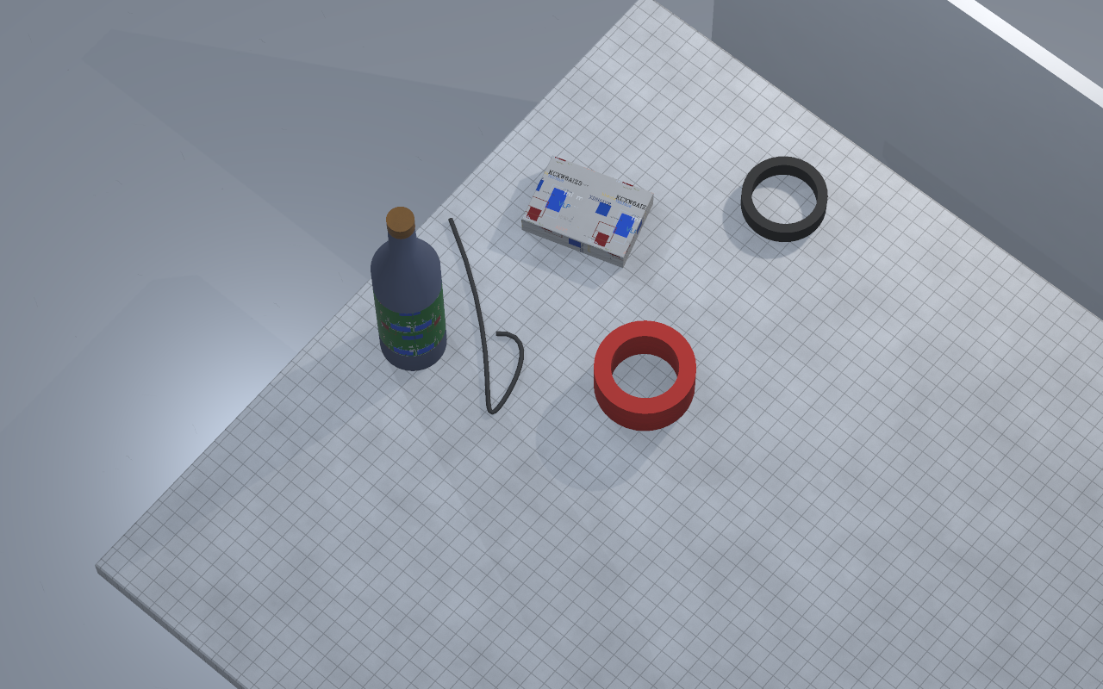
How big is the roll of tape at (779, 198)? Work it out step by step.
True size: about 9.9 cm
Edges: (741, 198), (827, 198)
Size in pixels = 827 - 741 = 86 px
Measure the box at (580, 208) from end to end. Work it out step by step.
True size: about 12.8 cm
Edges: (535, 191), (639, 231)
Size in pixels = sqrt((639 - 535)^2 + (231 - 191)^2) = 111 px
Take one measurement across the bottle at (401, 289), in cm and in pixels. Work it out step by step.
True size: about 7.4 cm
Edges: (373, 293), (441, 284)
Size in pixels = sqrt((441 - 373)^2 + (293 - 284)^2) = 69 px
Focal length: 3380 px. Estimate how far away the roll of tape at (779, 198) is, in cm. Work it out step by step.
Distance from the camera = focal length * true size / size in pixels = 3380 * 9.9 / 86 = 389.1 cm
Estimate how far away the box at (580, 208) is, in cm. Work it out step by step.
Distance from the camera = focal length * true size / size in pixels = 3380 * 12.8 / 111 = 389.8 cm
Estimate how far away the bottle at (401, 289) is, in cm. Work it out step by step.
Distance from the camera = focal length * true size / size in pixels = 3380 * 7.4 / 69 = 362.5 cm
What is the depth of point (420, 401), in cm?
379.2
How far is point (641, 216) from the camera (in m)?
3.857
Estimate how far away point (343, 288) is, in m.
4.530
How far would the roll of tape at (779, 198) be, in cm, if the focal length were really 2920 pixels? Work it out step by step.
Distance from the camera = focal length * true size / size in pixels = 2920 * 9.9 / 86 = 336.1 cm
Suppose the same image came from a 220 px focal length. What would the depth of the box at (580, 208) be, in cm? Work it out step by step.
Distance from the camera = focal length * true size / size in pixels = 220 * 12.8 / 111 = 25.4 cm
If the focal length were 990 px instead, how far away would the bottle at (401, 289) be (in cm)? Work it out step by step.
Distance from the camera = focal length * true size / size in pixels = 990 * 7.4 / 69 = 106.2 cm
